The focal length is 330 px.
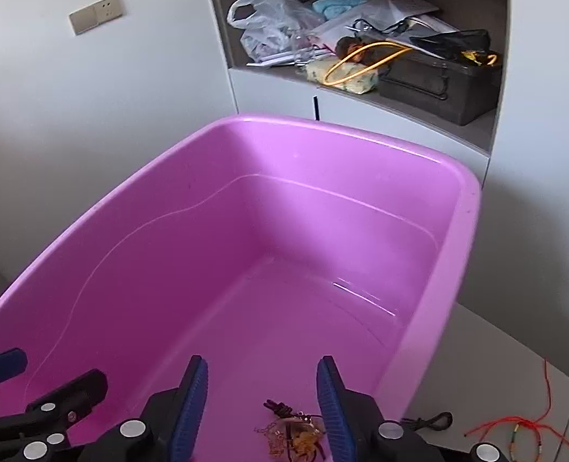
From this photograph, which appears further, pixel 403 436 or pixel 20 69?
pixel 20 69

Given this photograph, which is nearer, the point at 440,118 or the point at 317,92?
the point at 440,118

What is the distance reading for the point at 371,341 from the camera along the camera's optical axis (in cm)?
31.3

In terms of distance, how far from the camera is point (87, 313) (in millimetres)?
237

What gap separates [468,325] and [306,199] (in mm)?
226

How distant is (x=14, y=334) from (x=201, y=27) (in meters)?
1.20

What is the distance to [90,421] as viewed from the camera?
0.789ft

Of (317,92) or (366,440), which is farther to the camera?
(317,92)

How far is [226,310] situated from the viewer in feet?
1.19

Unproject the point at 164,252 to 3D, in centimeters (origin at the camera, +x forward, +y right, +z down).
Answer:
(29.6, -11.2, 1.8)

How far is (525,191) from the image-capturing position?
0.49m

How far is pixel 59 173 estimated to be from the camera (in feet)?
3.21

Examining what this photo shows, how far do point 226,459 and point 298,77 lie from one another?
982 millimetres

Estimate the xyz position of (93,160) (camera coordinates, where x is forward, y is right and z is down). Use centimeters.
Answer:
(104.3, -68.1, -28.7)

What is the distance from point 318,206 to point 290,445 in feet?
0.74

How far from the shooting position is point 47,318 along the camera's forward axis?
8.05 inches

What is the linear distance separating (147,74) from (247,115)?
0.95 metres

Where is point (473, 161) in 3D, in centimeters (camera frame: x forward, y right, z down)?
(57.0, 37.0, -15.3)

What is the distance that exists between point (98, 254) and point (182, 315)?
12.6 cm

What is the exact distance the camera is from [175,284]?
31.6 centimetres

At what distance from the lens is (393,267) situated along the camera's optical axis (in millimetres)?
300

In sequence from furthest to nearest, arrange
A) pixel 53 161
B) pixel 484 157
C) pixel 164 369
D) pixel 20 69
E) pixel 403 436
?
pixel 53 161, pixel 20 69, pixel 484 157, pixel 164 369, pixel 403 436

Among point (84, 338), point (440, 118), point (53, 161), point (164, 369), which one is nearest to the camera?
point (84, 338)
